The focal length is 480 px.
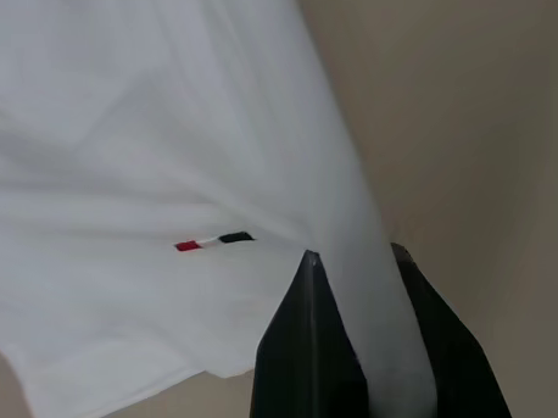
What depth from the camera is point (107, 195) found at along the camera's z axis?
0.708 feet

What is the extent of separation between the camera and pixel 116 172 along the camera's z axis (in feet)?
0.711

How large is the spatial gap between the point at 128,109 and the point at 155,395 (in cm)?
12.3

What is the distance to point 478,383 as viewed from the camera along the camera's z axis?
0.200ft

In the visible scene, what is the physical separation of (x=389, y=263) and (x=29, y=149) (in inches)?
8.69

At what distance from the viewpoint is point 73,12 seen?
23.8 cm

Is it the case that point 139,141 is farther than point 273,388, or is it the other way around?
point 139,141

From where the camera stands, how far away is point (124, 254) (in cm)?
20.7

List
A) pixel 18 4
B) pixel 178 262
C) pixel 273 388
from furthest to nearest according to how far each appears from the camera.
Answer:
pixel 18 4 > pixel 178 262 > pixel 273 388

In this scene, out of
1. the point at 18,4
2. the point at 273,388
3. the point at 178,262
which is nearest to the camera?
the point at 273,388

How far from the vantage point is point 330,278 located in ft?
0.241

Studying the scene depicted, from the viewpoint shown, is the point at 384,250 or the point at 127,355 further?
the point at 127,355

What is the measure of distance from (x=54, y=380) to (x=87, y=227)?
0.069 meters

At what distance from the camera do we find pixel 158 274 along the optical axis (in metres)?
0.199

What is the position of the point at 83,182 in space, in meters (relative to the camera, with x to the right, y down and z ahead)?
(-0.089, -0.012, 0.223)

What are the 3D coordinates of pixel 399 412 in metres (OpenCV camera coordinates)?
(0.016, 0.027, 0.061)

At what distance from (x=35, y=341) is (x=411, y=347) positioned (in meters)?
0.206

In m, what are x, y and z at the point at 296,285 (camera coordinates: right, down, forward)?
(0.003, 0.012, 0.073)

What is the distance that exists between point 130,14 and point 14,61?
0.262 feet

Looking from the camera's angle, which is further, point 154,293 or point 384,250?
point 154,293

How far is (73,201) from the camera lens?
222 millimetres

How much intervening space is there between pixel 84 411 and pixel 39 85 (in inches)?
6.20

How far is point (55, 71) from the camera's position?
0.792 ft
